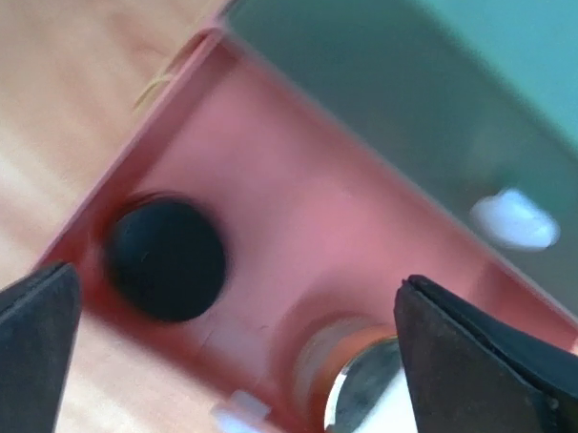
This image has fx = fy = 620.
If an object sitting exactly at the photo's centre swapped places with the black jar, which way would that object move, left or right?
Left
If I want to set a napkin beside the black jar on the side away from the gold-rimmed round compact, which side of the black jar is that in the image, left or right?
Left
